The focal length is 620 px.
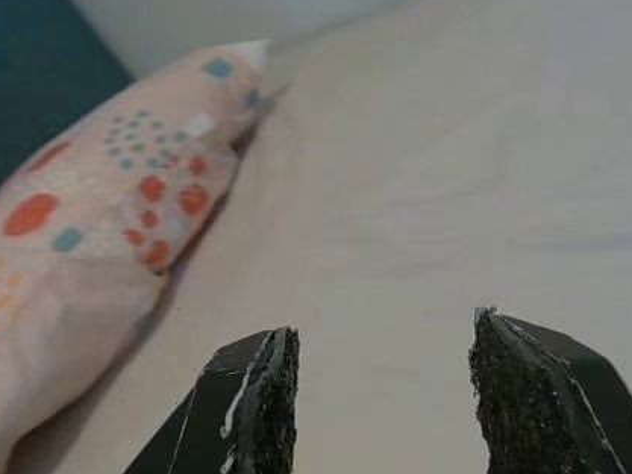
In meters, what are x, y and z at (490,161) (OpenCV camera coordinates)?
(0.151, -0.065, 0.540)

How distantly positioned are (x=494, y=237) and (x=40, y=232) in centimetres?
44.2

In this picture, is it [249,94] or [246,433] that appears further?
[249,94]

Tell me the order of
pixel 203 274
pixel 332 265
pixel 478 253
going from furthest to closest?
pixel 203 274 > pixel 332 265 > pixel 478 253

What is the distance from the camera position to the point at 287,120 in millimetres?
867

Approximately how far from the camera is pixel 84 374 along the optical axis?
59.4 centimetres

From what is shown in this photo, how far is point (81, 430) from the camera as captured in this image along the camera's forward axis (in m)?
0.59

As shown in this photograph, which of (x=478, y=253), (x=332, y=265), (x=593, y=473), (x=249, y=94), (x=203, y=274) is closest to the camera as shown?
(x=593, y=473)

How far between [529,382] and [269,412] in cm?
3.5

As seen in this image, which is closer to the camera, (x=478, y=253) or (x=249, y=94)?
(x=478, y=253)

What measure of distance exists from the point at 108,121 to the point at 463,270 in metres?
0.48

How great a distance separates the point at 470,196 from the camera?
0.52 meters

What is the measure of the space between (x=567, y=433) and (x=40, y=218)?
0.65 meters

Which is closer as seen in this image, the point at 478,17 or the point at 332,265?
the point at 332,265

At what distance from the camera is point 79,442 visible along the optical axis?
0.58 metres

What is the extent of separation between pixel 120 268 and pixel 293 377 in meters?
0.56

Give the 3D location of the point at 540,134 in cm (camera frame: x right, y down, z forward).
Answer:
(19.2, -8.7, 53.1)

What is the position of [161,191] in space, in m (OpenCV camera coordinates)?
(-0.173, -0.049, 0.698)

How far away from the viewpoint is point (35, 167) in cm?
71.8

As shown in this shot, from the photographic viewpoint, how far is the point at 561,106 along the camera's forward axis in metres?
0.55

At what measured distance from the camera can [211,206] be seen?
2.482 feet

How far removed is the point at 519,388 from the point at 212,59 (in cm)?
82.5

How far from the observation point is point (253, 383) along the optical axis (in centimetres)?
7.9
